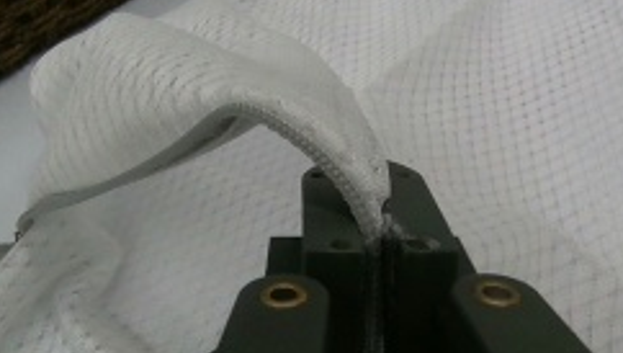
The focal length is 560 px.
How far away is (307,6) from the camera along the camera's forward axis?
299 millimetres

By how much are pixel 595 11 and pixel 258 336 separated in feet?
0.866

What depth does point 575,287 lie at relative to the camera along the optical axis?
0.171 meters

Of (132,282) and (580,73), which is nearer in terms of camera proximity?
(132,282)

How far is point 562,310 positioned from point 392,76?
0.129 metres

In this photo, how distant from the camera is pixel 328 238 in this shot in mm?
85

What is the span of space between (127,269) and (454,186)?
0.403 ft

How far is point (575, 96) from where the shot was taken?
0.228 meters

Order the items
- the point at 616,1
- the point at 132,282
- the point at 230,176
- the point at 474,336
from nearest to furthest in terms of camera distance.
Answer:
the point at 474,336 < the point at 132,282 < the point at 230,176 < the point at 616,1

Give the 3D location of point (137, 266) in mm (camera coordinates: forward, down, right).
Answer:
(203, 33, -62)

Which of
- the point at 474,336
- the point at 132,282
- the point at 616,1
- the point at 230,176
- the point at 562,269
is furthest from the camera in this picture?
the point at 616,1

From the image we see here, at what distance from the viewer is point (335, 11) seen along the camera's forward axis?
0.294 metres

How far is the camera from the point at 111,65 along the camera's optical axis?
15.3cm

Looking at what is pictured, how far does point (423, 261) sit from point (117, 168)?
0.360 ft

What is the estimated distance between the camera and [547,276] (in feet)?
0.574

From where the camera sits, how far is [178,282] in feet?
0.640

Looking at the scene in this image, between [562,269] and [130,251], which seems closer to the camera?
[562,269]

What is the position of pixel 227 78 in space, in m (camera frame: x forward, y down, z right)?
(0.119, -0.020, -0.017)

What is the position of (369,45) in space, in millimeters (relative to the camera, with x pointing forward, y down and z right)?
(271, -63, 28)

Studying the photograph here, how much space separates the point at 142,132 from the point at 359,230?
7.6cm

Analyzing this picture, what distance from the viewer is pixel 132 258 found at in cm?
20.5

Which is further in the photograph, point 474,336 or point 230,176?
point 230,176
